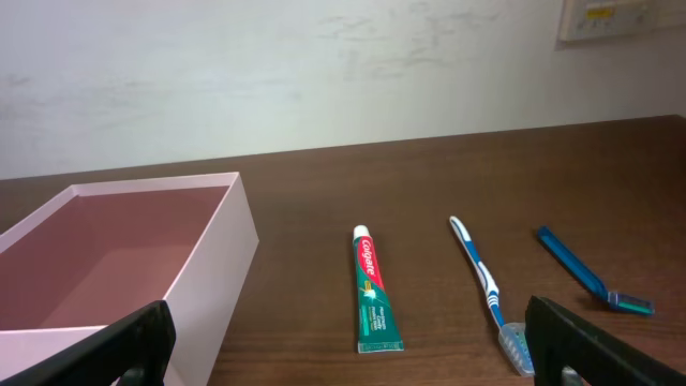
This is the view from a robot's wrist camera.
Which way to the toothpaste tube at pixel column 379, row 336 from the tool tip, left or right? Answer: right
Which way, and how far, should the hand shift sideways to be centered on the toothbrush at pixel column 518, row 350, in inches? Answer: 1.8 to the right
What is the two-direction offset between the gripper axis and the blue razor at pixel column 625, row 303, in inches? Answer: 8.8 to the right and 4.8 down
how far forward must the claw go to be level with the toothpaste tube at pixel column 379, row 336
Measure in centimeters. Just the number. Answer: 12.7
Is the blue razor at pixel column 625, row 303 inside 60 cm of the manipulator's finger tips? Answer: yes
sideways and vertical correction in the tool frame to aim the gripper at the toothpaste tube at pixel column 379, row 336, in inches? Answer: 1.2 to the right and 5.6 down
